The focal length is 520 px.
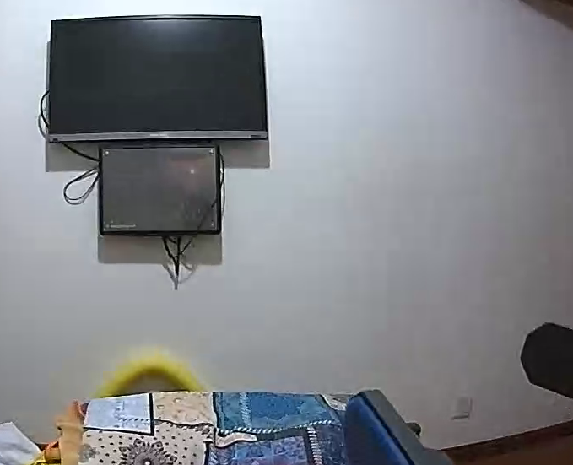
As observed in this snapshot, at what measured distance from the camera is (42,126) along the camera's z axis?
1.603m

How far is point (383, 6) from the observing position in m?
1.916

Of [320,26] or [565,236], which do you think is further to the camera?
[565,236]

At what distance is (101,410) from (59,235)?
2.941 feet

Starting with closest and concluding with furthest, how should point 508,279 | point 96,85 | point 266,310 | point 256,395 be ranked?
point 256,395, point 96,85, point 266,310, point 508,279

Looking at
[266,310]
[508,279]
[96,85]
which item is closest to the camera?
[96,85]

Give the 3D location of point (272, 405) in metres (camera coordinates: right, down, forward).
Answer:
(-0.018, 0.368, 1.076)

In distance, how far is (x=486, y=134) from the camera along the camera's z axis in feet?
6.638

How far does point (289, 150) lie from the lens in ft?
5.945

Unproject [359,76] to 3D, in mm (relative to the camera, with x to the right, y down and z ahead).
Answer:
(295, -576, 1881)

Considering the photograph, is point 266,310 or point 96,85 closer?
point 96,85

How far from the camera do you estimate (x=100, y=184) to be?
62.67 inches

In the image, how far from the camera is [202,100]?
166.6 cm

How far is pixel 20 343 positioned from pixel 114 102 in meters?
0.892

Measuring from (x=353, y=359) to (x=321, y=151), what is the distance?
2.499 ft

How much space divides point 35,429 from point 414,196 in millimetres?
1638

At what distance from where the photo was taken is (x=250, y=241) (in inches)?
70.13

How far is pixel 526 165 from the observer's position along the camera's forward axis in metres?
2.078

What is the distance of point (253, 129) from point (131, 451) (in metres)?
1.166

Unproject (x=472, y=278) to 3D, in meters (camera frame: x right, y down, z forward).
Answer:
(0.763, 0.172, 2.008)

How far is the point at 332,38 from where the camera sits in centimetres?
185.7

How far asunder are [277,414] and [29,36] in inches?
59.00

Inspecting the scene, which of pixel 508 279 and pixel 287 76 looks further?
pixel 508 279
